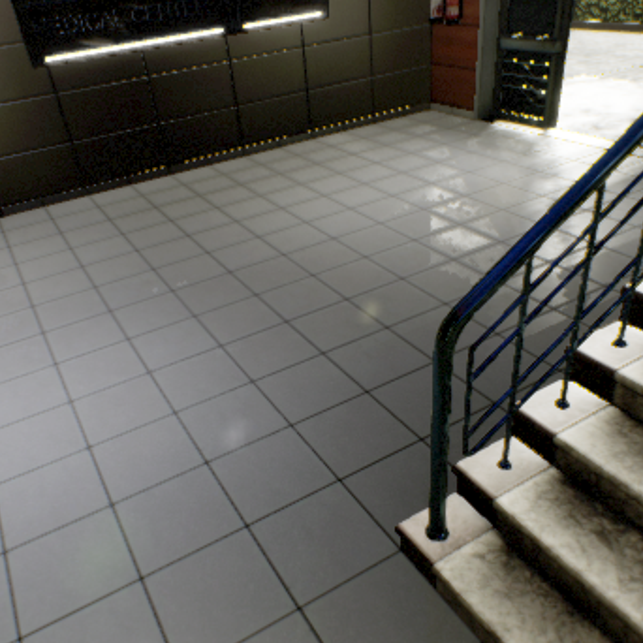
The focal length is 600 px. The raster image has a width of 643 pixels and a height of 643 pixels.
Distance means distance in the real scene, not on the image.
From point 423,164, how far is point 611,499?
534 centimetres

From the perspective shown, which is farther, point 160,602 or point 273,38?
point 273,38

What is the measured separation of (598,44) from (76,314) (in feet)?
51.7

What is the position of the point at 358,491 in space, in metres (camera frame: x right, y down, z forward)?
(0.17, 0.82, 2.81)

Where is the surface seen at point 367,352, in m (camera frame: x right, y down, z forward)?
(0.29, 0.21, 3.82)

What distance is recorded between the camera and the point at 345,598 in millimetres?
2331

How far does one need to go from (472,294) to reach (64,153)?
20.3ft

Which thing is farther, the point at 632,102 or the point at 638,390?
the point at 632,102

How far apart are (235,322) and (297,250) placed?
1202 mm

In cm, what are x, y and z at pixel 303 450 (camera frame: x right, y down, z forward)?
(-9, 68, 309)

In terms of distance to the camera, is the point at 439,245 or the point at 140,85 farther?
the point at 140,85

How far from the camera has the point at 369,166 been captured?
7059 millimetres

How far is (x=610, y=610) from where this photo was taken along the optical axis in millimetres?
1873

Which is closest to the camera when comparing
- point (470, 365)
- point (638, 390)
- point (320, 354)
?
point (470, 365)

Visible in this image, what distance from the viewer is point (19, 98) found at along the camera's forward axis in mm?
6359

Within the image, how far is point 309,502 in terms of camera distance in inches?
109

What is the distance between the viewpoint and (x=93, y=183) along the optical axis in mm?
7053

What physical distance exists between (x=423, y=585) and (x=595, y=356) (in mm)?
1145

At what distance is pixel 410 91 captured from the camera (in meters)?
8.78

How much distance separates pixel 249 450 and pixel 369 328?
1331mm

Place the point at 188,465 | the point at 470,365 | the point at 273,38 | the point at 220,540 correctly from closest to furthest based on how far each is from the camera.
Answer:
the point at 470,365
the point at 220,540
the point at 188,465
the point at 273,38

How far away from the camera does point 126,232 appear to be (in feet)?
19.6

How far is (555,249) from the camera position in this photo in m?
4.83
